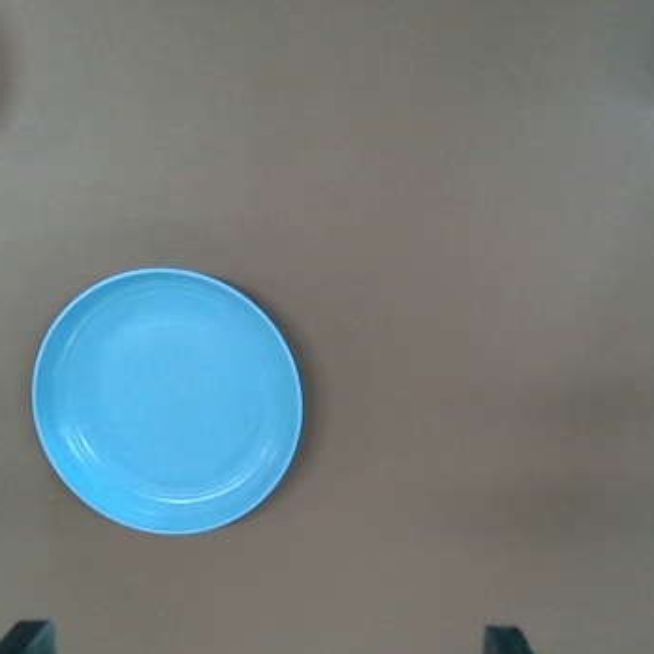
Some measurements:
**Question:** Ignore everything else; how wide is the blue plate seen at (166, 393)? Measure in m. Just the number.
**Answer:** 0.199

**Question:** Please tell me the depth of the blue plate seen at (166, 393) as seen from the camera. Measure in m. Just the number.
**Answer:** 0.550

